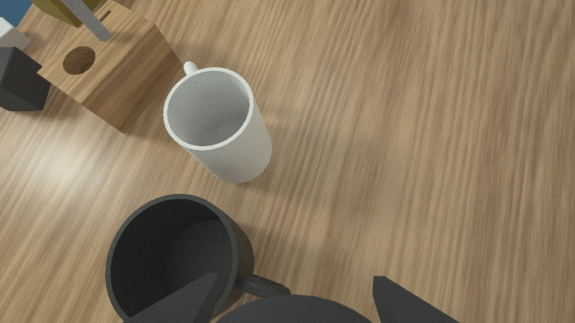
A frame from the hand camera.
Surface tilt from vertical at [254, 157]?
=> 0°.
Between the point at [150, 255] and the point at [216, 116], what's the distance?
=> 139 millimetres.
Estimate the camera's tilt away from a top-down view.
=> 20°.
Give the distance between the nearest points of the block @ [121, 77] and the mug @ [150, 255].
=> 123 millimetres.
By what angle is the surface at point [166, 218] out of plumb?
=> 3°.
